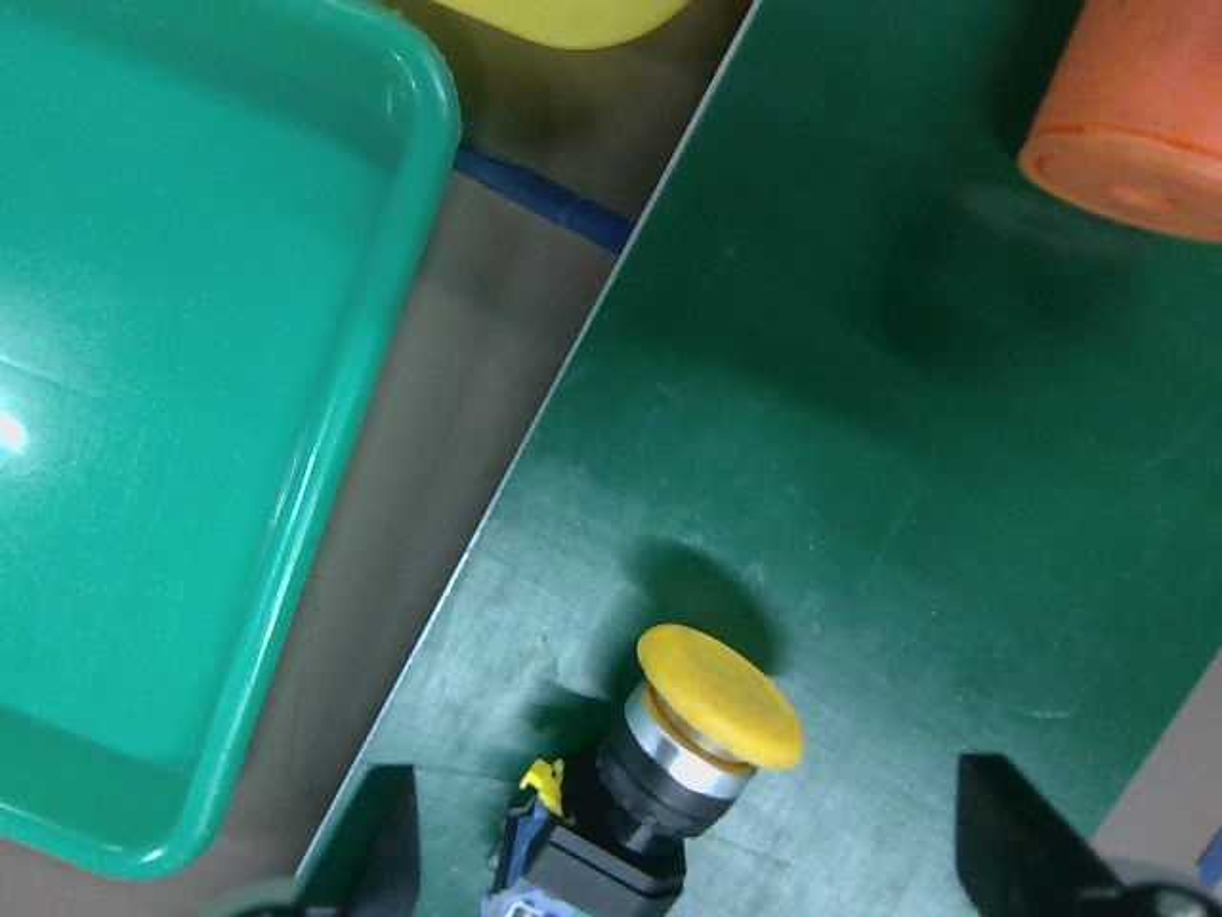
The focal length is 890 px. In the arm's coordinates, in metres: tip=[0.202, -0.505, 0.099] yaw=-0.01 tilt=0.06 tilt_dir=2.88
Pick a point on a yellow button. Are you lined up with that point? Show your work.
Yellow button: pixel (701, 679)
Spot straight below the gripper: (679, 739)
Offset right in the image ≈ 0.005 m
Offset up in the image ≈ 0.011 m
Image right, in the arm's axes = (cos(yaw), sin(yaw)) = (cos(-0.01), sin(-0.01)) = (1.000, -0.010)
Image up, in the arm's axes = (-sin(yaw), cos(yaw)) = (0.010, 1.000)
Move = offset right × image right + offset up × image up = 0.005 × (1.000, -0.010) + 0.011 × (0.010, 1.000) = (0.005, 0.011) m
New position = tip + move = (0.202, -0.505) + (0.005, 0.011) = (0.207, -0.494) m
Length of the move = √(0.005² + 0.011²) = 0.012 m
Lined up (within 0.02 m)? 0.012 < 0.02, so yes
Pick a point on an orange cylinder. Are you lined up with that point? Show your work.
Orange cylinder: pixel (1127, 132)
Spot straight below the gripper: (679, 739)
Offset right in the image ≈ 0.071 m
Offset up in the image ≈ 0.109 m
Image right, in the arm's axes = (cos(yaw), sin(yaw)) = (cos(-0.01), sin(-0.01)) = (1.000, -0.010)
Image up, in the arm's axes = (-sin(yaw), cos(yaw)) = (0.010, 1.000)
Move = offset right × image right + offset up × image up = 0.071 × (1.000, -0.010) + 0.109 × (0.010, 1.000) = (0.072, 0.108) m
New position = tip + move = (0.202, -0.505) + (0.072, 0.108) = (0.274, -0.397) m
Length of the move = √(0.072² + 0.108²) = 0.130 m
Lined up (within 0.02 m)? 0.130 ≥ 0.02, so no
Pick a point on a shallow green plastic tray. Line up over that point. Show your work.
Shallow green plastic tray: pixel (222, 170)
Spot straight below the gripper: (679, 739)
Offset right in the image ≈ -0.123 m
Offset up in the image ≈ 0.132 m
Image right, in the arm's axes = (cos(yaw), sin(yaw)) = (cos(-0.01), sin(-0.01)) = (1.000, -0.010)
Image up, in the arm's axes = (-sin(yaw), cos(yaw)) = (0.010, 1.000)
Move = offset right × image right + offset up × image up = -0.123 × (1.000, -0.010) + 0.132 × (0.010, 1.000) = (-0.122, 0.133) m
New position = tip + move = (0.202, -0.505) + (-0.122, 0.133) = (0.080, -0.372) m
Length of the move = √((-0.122)² + 0.133²) = 0.180 m
Already lined up (within 0.02 m)? 0.180 ≥ 0.02, so no
